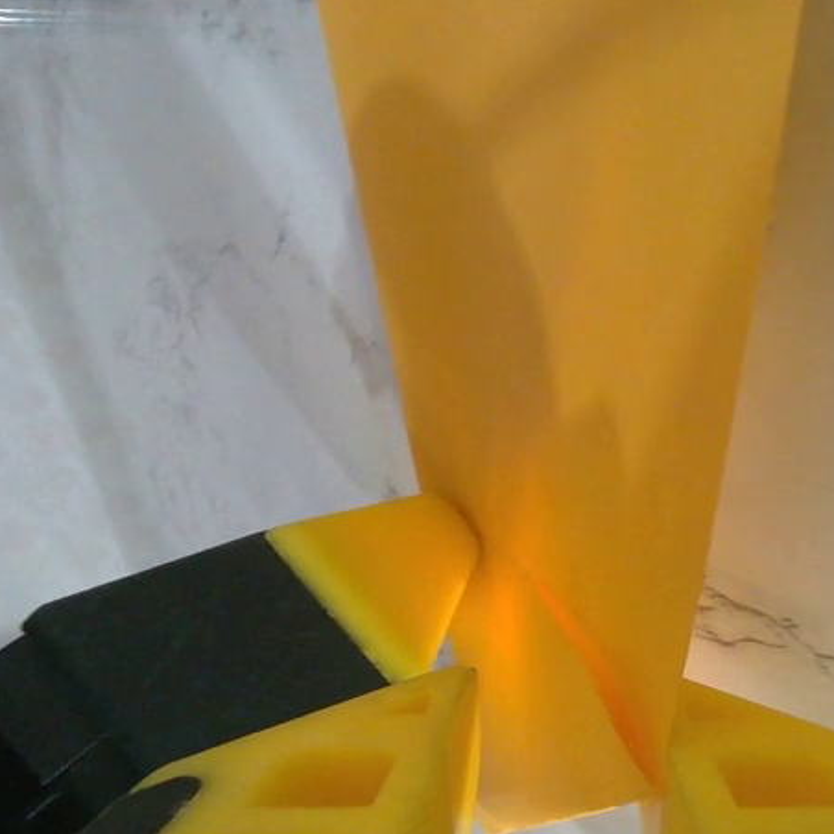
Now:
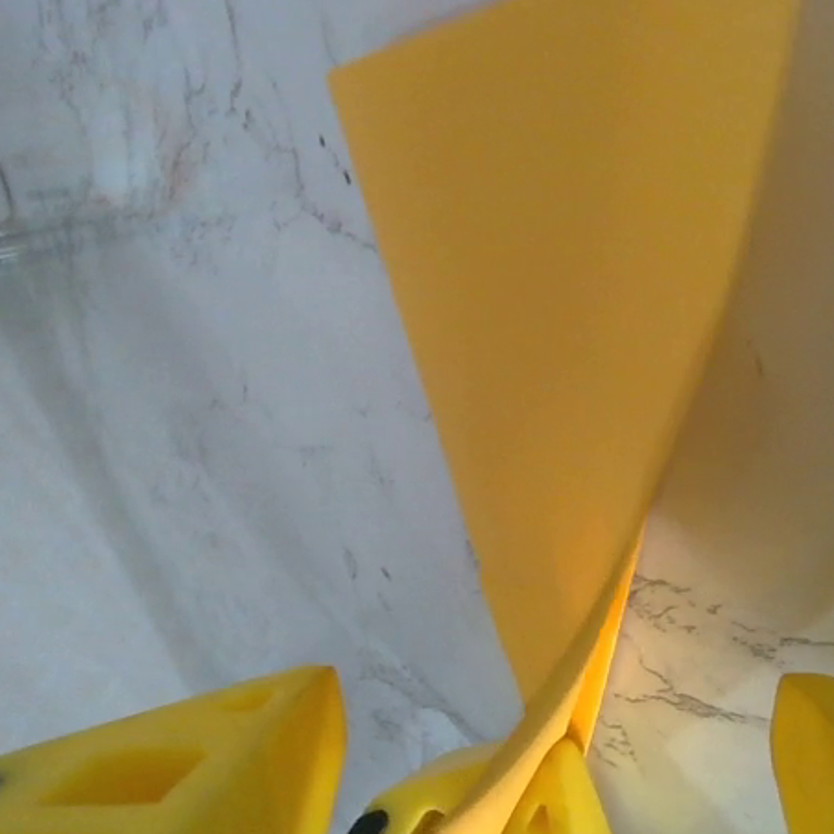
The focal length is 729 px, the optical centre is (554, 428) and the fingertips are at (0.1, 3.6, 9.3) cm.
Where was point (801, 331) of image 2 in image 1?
out of view
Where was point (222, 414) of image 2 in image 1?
[234, 264]
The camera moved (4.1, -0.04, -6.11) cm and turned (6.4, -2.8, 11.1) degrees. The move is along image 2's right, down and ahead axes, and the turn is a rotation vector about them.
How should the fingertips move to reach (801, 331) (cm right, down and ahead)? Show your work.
Match in image 1: out of view, so can't triangulate
Estimated depth ≈ 8.6 cm
Right of the camera = (x - centre x) × depth / focal length = (801 - 554) × 8.6 / 729 = 2.9 cm
Down from the camera = (y - centre y) × depth / focal length = (331 - 428) × 8.6 / 729 = -1.1 cm
Offset = (right, down, depth) - fingertips = (2.9, -1.1, 8.6) - (0.1, 3.6, 9.3) = (2.8, -4.7, -0.7) cm
Is that point where the fingertips would close? no
